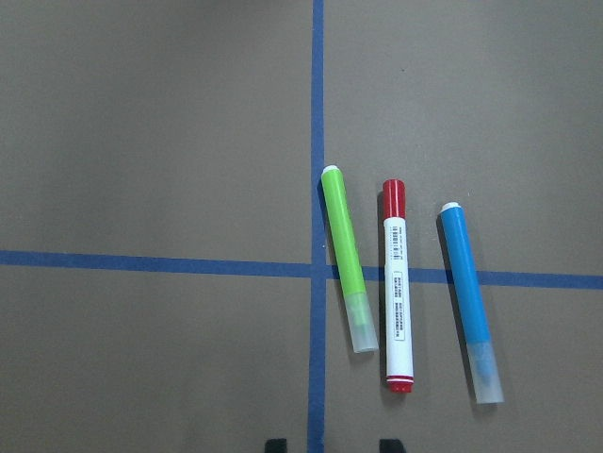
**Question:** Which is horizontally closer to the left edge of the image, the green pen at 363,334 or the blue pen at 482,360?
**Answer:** The green pen

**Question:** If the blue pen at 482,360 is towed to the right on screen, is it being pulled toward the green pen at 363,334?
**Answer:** No

